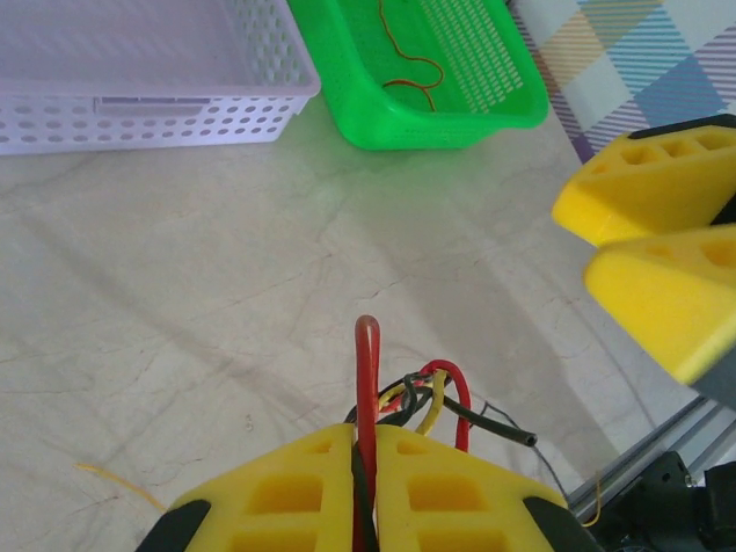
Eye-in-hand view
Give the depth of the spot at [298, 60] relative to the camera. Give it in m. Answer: 0.37 m.
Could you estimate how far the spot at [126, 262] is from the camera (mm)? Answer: 319 mm.
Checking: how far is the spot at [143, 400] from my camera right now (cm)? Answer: 29 cm.
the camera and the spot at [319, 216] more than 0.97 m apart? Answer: No.
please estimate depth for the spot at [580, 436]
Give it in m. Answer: 0.47 m.
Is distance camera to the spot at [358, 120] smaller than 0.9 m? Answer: Yes.
